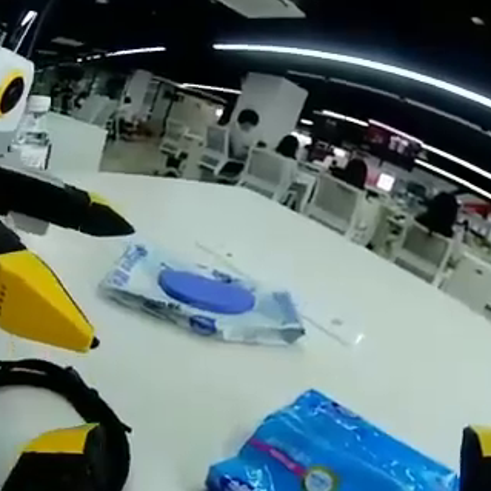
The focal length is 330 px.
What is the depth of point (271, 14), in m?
3.016
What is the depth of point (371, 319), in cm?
50.6
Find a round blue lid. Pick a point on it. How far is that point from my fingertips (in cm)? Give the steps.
Where the fingertips would meet: pixel (306, 420), depth ≈ 12.8 cm
Round blue lid: pixel (214, 296), depth ≈ 35.0 cm
Ahead = object depth − fingertip depth = 35.0 − 12.8 = 22.2 cm
Right of the fingertips ≈ -8.1 cm
Down from the fingertips ≈ -4.5 cm
Distance = √(ahead² + right² + down²) = √(22.2² + (-8.1)² + (-4.5)²) = 24.1 cm
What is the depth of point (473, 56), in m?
2.371
